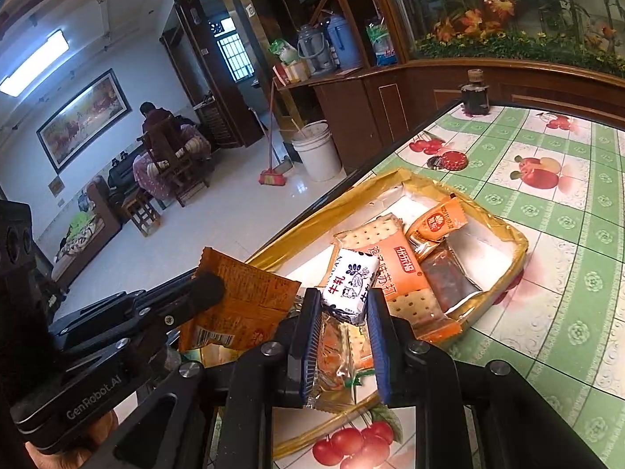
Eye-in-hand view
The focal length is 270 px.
Prompt: Lit by the same flash from equal distance, which of the dark bottle seen at (475, 94) or the small white candy bar seen at (350, 286) would block less of the light?
Response: The small white candy bar.

Prompt: If a level laser beam moves downward across the image from its top, which of the small orange sachet seen at (438, 223) or the dark bottle seen at (475, 94) does it cross first?
Response: The dark bottle.

Prompt: If the arm drove the camera straight at either of the red jar lid seen at (453, 161) or the dark brown bar seen at (449, 280) at the same speed, which would leave less time to stop before impact?
Response: The dark brown bar.

Prompt: Poking the shallow yellow-rimmed tray seen at (517, 238) so it moves toward the image's vertical centre line: left or right side?
Response: Right.

Prompt: Which side of the frame should the arm head for if it wants to avoid the dark bottle seen at (475, 94): right or left?
Response: Left.

